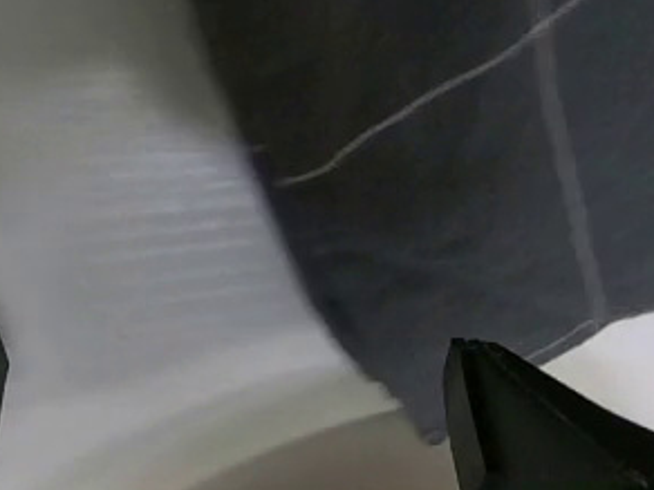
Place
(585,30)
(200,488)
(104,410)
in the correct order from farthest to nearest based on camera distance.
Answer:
(200,488)
(104,410)
(585,30)

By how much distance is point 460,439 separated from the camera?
15.2 centimetres

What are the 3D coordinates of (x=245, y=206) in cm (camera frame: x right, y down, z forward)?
(-1.4, -0.6, 15.0)

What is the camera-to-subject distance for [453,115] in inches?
5.93

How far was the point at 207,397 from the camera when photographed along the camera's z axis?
0.601ft

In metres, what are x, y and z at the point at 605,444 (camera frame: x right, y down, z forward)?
(0.031, 0.022, 0.099)

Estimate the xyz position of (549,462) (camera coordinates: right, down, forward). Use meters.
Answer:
(0.026, 0.026, 0.107)

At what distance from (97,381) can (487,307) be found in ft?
0.283

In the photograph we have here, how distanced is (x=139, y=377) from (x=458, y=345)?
64 mm

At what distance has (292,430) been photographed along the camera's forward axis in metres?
0.204

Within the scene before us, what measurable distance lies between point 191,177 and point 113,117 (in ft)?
0.062

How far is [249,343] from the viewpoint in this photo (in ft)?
0.578

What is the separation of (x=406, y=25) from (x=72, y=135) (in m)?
0.052

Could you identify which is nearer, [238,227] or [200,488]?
[238,227]

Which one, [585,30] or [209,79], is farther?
[585,30]

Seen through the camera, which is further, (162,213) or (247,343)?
(247,343)

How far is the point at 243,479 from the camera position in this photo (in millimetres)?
212

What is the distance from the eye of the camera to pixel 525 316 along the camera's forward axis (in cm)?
20.7

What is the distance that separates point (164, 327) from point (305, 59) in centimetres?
6.0

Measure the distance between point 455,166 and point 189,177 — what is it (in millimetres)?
49

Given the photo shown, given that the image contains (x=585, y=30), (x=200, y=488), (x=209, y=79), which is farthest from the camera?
(x=200, y=488)

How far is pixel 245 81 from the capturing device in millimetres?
130

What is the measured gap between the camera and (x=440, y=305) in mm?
189
